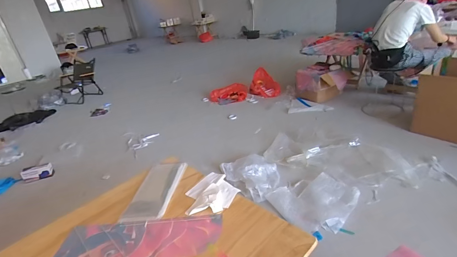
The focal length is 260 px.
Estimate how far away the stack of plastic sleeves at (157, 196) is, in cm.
106.5
